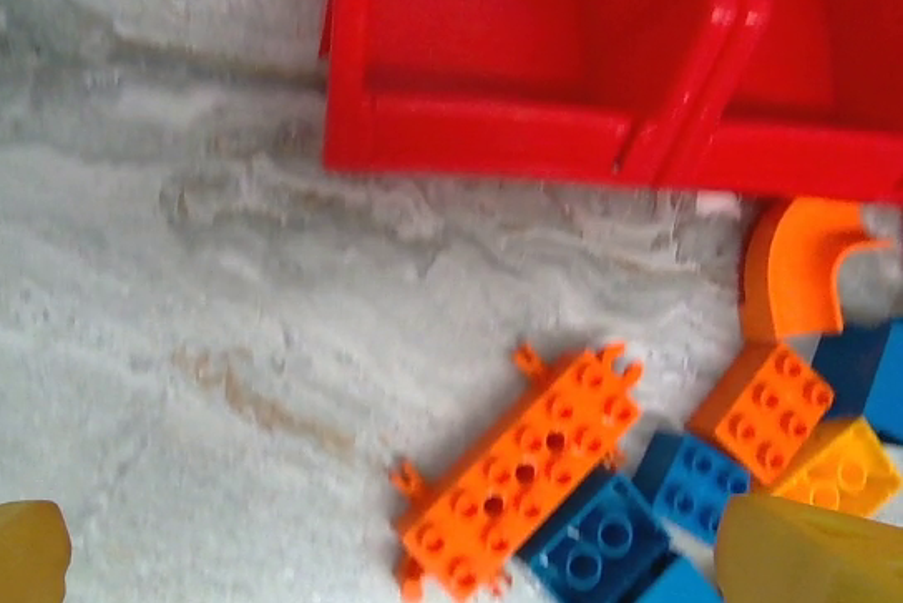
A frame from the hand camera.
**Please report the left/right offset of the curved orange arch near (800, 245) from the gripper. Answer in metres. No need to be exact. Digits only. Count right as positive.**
0.17

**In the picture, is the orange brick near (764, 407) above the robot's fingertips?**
yes

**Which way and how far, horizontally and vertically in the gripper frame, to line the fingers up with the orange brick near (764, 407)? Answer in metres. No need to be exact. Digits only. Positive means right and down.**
(0.14, 0.07)

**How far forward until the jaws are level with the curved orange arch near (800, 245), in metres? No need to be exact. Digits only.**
0.18

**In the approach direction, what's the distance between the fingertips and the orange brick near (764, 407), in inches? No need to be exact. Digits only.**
5

